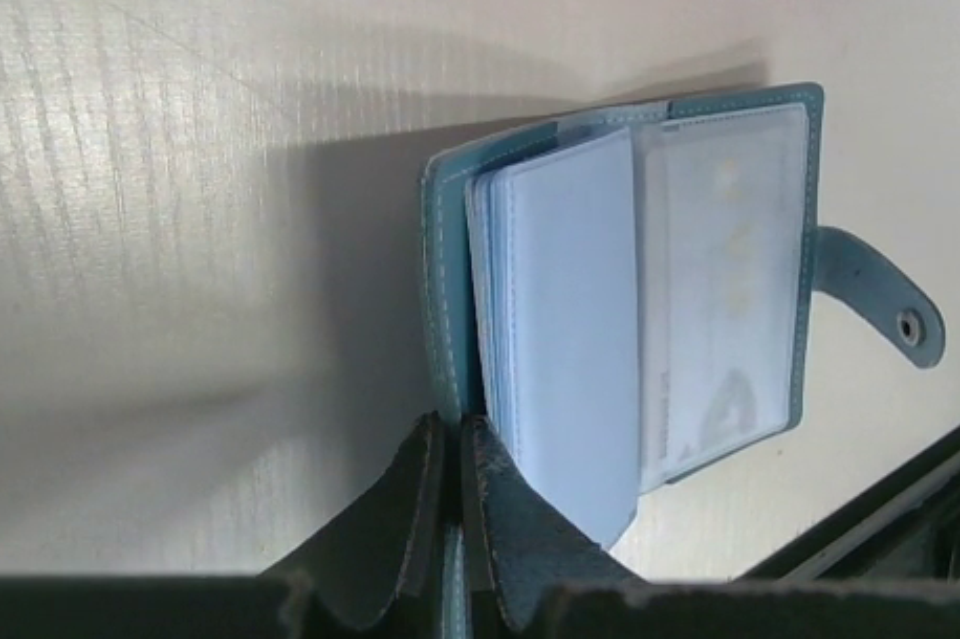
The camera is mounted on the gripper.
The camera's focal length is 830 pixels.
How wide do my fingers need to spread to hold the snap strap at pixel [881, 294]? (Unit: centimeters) 1.6 cm
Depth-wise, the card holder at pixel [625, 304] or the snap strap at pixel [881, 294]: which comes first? The card holder
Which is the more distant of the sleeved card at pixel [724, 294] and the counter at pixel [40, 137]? The sleeved card
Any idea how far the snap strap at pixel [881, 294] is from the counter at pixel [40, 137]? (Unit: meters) 0.205 m
